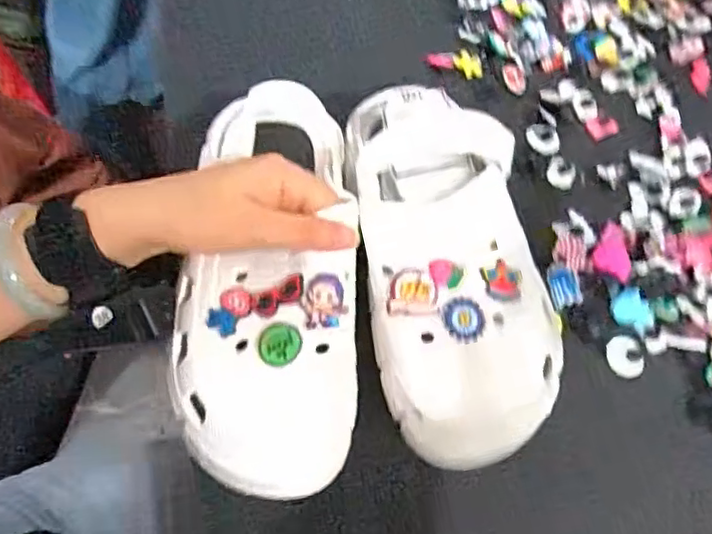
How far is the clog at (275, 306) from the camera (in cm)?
38.9
